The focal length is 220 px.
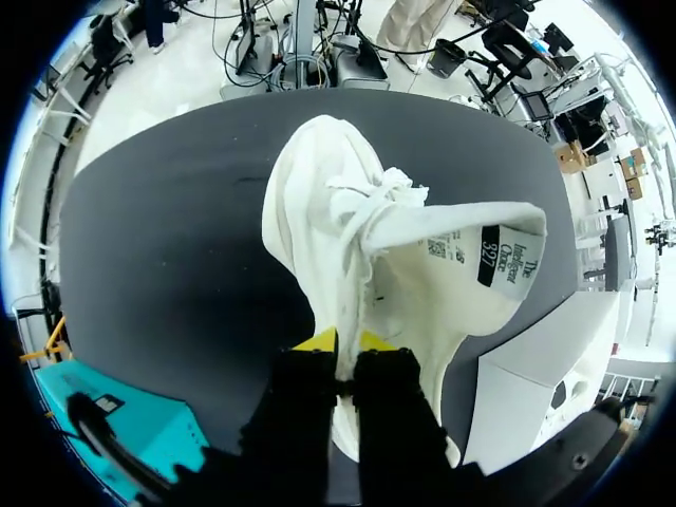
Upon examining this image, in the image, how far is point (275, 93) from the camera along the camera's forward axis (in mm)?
245

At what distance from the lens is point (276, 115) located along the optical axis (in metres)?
0.241

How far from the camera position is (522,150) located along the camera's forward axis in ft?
0.994

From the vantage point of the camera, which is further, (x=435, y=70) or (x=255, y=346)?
(x=435, y=70)

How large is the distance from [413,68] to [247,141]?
5.558ft

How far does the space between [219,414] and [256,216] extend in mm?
261

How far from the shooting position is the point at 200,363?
19.9 cm

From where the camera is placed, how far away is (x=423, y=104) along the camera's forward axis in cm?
27.4

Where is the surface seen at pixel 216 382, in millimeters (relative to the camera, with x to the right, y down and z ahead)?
(-153, 162, 200)

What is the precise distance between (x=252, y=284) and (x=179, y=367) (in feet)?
0.527

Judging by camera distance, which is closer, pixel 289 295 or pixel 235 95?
pixel 289 295

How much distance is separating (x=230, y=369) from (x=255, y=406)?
2.21 inches

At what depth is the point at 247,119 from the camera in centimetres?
23.5

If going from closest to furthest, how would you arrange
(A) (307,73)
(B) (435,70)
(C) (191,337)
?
1. (C) (191,337)
2. (A) (307,73)
3. (B) (435,70)

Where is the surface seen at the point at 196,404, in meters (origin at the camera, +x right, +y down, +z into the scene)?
(-0.192, 0.205, 0.190)

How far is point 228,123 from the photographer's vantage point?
0.760ft

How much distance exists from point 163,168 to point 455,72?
7.046 feet

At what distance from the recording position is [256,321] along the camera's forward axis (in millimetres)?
215

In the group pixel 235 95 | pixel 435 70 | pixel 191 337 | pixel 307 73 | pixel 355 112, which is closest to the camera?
pixel 191 337

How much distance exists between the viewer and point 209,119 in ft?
0.750

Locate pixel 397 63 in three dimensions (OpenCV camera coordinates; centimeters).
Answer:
(40.6, -137.1, 119.2)

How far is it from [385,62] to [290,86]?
31.22 inches

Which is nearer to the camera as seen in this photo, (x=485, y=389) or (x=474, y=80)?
(x=485, y=389)
